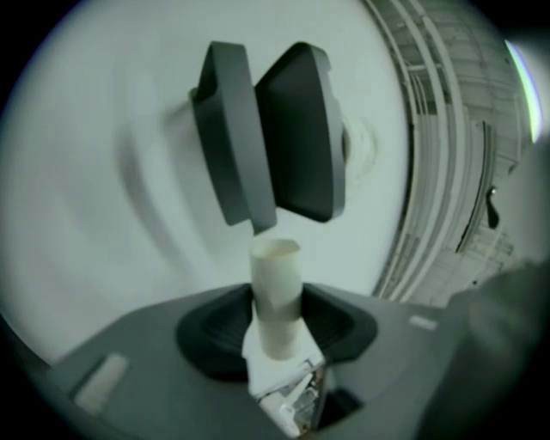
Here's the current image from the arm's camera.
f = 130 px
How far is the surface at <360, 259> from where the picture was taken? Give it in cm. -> 49.4 cm
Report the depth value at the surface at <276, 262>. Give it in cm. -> 7.4 cm
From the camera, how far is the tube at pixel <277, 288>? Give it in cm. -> 7.6 cm
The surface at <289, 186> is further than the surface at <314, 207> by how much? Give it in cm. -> 2.1 cm
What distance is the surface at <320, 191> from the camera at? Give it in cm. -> 11.1 cm
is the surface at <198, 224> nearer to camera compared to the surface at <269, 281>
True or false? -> False
